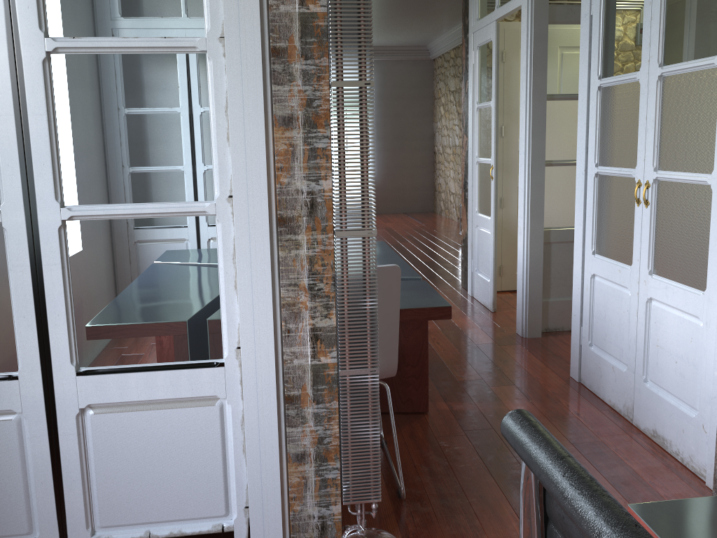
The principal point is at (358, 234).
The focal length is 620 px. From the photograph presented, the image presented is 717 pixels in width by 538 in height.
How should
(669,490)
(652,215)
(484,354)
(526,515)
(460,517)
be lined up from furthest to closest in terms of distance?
1. (484,354)
2. (652,215)
3. (669,490)
4. (460,517)
5. (526,515)

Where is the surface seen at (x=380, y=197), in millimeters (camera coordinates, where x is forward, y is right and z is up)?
(11543, 411, 678)

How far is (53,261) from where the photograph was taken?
5.41 feet

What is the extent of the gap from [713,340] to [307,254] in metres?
1.63

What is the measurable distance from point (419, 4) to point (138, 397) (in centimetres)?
695

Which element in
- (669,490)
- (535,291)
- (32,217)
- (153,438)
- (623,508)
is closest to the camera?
(623,508)

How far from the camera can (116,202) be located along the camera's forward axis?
65.5 inches

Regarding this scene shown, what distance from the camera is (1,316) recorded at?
5.47 ft

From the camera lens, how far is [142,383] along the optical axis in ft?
5.66

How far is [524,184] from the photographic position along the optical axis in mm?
4055

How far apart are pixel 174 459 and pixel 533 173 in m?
2.98

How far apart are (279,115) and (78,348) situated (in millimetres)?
844

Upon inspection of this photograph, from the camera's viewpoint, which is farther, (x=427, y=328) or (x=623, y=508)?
(x=427, y=328)

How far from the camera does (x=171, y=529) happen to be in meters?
1.81

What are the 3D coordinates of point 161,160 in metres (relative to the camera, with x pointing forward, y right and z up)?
(1.66, -0.53, 0.20)

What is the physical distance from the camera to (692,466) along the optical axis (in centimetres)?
247

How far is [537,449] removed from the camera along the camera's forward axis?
0.64m

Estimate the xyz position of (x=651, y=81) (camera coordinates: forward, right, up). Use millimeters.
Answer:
(2642, 1249, 651)

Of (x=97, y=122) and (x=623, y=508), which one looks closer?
(x=623, y=508)

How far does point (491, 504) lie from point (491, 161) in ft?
9.51

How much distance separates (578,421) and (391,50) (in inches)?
361

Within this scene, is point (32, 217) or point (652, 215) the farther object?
point (652, 215)

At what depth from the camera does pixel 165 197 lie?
1677mm
